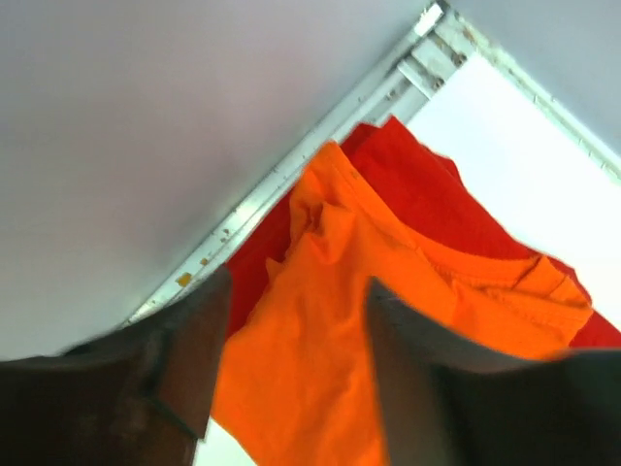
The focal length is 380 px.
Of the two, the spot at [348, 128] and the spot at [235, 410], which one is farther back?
the spot at [348, 128]
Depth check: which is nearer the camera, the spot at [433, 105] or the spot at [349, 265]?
the spot at [349, 265]
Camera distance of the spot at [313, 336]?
about 24 cm
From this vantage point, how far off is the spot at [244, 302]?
about 28 cm
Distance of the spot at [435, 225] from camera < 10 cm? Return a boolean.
false
